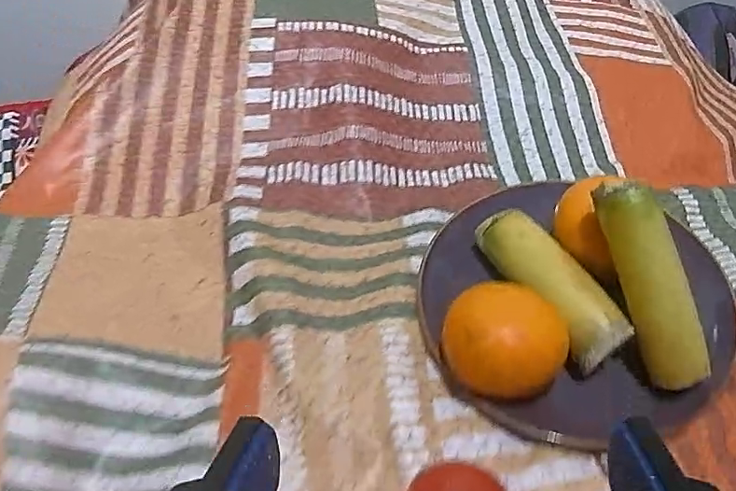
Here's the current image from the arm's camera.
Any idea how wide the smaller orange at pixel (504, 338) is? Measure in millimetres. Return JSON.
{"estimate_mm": 62}
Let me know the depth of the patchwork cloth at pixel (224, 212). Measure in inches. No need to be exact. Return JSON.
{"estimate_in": 14}
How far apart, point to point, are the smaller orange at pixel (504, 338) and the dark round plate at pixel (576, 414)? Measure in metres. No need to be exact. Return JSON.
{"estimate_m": 0.06}
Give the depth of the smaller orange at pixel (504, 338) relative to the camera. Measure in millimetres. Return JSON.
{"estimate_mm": 265}
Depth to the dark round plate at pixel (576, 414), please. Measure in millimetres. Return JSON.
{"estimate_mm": 281}
